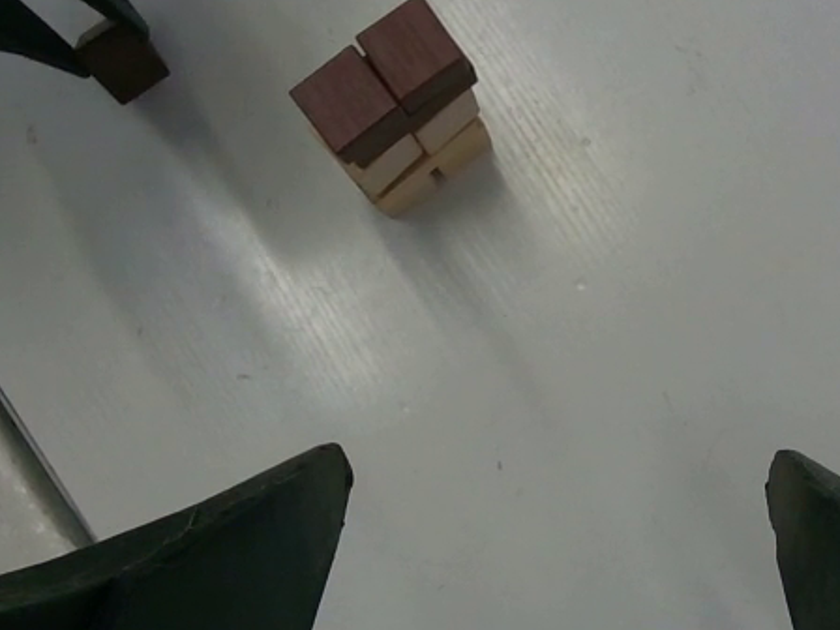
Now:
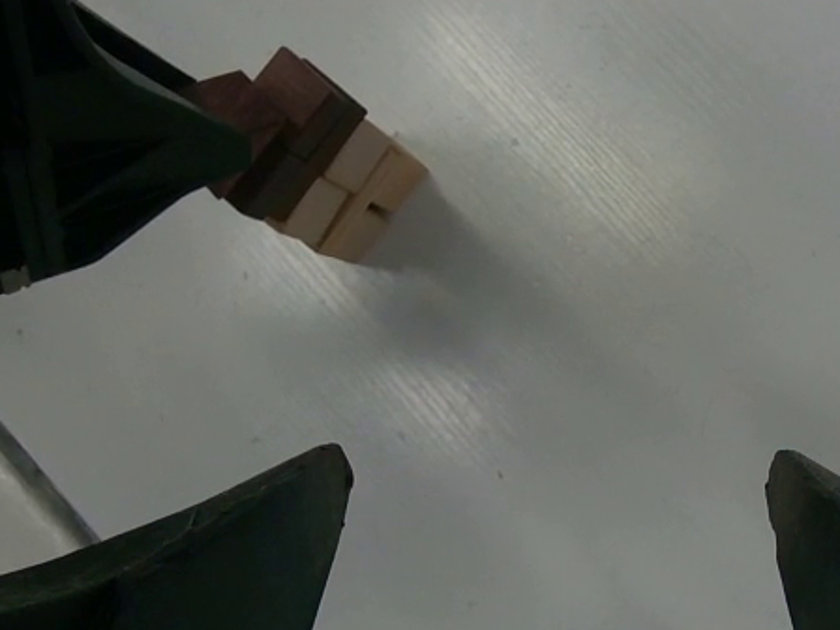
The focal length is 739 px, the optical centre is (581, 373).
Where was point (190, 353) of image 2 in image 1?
[190, 268]
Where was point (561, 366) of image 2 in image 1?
[583, 369]
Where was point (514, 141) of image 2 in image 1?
[585, 140]
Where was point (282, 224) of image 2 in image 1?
[361, 171]
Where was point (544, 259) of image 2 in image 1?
[589, 263]
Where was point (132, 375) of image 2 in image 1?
[116, 277]
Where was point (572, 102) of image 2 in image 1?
[650, 118]
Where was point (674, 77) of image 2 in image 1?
[750, 122]
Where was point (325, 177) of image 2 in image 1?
[415, 134]
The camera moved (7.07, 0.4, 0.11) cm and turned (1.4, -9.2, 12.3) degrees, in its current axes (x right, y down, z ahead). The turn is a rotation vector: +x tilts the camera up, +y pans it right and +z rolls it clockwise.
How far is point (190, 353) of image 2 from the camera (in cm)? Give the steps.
Match in image 1: (190, 268)
Lens distortion: small
Corrected for the turn = (190, 268) rotated by (-1.4, 9.2, -12.3) degrees = (321, 360)
Parallax in x = 321 - 190 = 131 px
Pixels from centre = 321 - 581 = -260 px
Depth = (focal length × move right - pixels from centre × move ahead) / parallax = (739 × 7.07 - (-260) × 0.11) / 131 = (5224.73 - (-28.6)) / 131 = 5253.33 / 131 = 40.1 cm
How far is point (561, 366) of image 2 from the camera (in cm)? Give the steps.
Match in image 1: (583, 369)
Lens distortion: small
Corrected for the turn = (583, 369) rotated by (-1.4, 9.2, -12.3) degrees = (703, 374)
Parallax in x = 703 - 561 = 142 px
Pixels from centre = 703 - 581 = 122 px
Depth = (focal length × move right - pixels from centre × move ahead) / parallax = (739 × 7.07 - 122 × 0.11) / 142 = (5224.73 - 13.42) / 142 = 5211.31 / 142 = 36.7 cm
